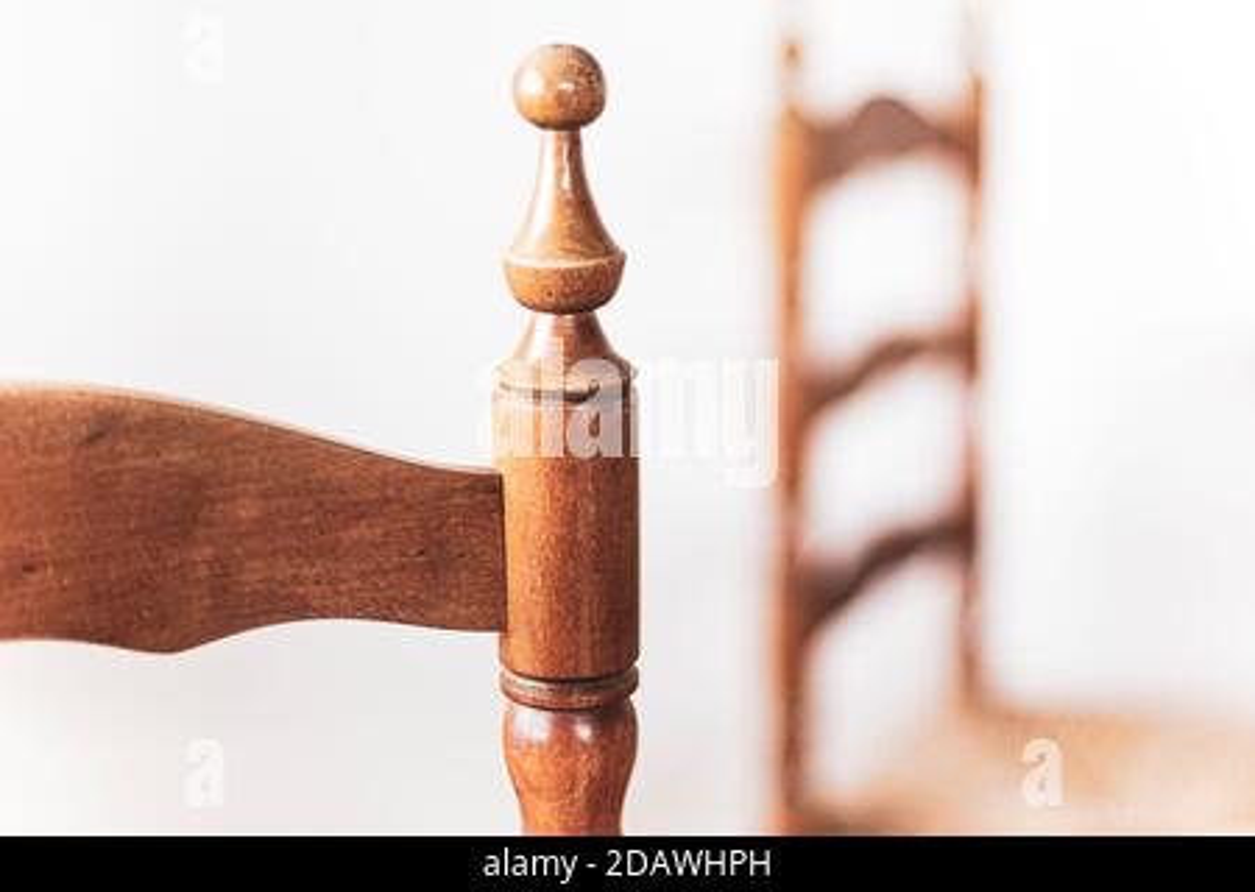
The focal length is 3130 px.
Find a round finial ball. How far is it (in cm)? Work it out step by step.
Pixel: (559, 87)
Edge pixels: (514, 85), (603, 90)
Span in pixels = √((603 - 514)² + (90 - 85)²) = 89 px
Real span ≈ 2.4 cm
Distance = focal length · real span / span in pixels = 3130 · 2.4 / 89 = 84.4 cm
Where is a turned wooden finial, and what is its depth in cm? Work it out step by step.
Pixel: (561, 190)
Edge pixels: (559, 45), (564, 313)
Span in pixels = √((564 - 559)² + (313 - 45)²) = 268 px
Real span ≈ 7.1 cm
Distance = focal length · real span / span in pixels = 3130 · 7.1 / 268 = 82.9 cm
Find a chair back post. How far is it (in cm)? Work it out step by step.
Pixel: (567, 486)
Edge pixels: (556, 45), (573, 832)
Span in pixels = √((573 - 556)² + (832 - 45)²) = 787 px
Real span ≈ 21.5 cm
Distance = focal length · real span / span in pixels = 3130 · 21.5 / 787 = 85.5 cm
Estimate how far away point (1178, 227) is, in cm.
117.6
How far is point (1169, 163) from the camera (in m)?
1.169
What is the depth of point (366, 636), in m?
1.130
